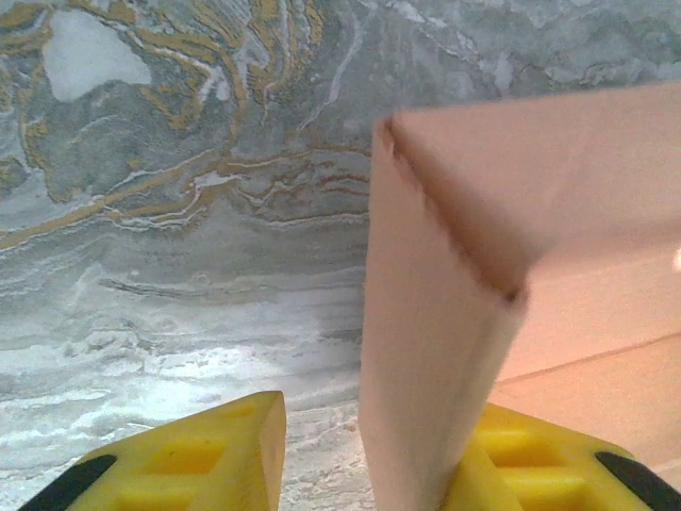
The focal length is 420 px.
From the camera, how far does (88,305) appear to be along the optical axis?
4.29 inches

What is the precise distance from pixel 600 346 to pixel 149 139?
15.7cm

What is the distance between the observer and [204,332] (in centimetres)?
11.9

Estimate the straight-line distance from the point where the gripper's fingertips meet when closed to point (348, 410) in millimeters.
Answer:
48

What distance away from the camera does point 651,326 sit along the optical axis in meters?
0.147

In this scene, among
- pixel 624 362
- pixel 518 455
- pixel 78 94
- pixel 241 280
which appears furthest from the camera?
pixel 624 362

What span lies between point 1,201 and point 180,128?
0.045 metres

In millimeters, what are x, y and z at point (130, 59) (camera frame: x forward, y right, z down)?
(95, -50, -45)

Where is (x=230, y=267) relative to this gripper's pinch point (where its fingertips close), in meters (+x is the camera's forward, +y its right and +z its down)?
(0.022, -0.033, -0.032)

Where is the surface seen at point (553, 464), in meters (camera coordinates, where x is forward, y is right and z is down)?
(0.063, 0.032, 0.032)

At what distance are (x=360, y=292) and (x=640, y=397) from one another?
0.127 meters

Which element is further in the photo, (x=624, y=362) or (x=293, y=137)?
(x=624, y=362)

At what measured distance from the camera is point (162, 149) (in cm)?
10.2

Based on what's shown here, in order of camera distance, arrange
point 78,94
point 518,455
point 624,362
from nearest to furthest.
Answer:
point 518,455, point 78,94, point 624,362

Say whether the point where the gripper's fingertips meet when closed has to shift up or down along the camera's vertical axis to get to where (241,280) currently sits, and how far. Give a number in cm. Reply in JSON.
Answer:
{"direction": "up", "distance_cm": 2.8}

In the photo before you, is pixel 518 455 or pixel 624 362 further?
pixel 624 362

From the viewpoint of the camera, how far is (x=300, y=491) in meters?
0.143

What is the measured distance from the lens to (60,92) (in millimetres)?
94

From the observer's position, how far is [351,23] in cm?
10.4

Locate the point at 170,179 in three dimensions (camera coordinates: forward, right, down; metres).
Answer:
(0.105, -0.044, -0.019)

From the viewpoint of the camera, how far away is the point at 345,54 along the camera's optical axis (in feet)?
0.347

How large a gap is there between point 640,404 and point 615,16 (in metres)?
0.142

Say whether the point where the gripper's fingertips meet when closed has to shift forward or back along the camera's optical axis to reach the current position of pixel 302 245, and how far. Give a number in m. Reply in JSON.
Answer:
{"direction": "forward", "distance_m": 0.025}

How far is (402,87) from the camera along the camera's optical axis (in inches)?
4.39

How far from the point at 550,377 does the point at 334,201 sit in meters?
0.100

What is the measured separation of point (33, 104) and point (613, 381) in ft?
0.658

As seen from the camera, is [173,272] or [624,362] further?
[624,362]
